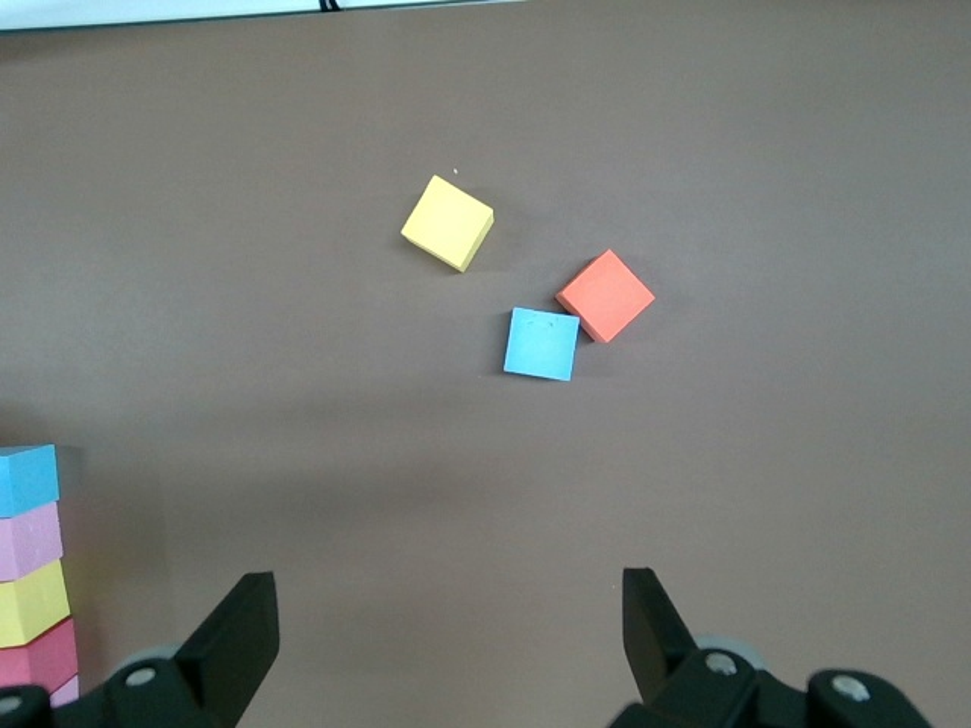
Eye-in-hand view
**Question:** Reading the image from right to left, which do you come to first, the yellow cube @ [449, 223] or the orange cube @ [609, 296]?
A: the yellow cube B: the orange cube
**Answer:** B

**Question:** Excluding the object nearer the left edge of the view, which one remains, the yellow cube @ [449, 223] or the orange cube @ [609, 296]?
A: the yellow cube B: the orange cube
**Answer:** B

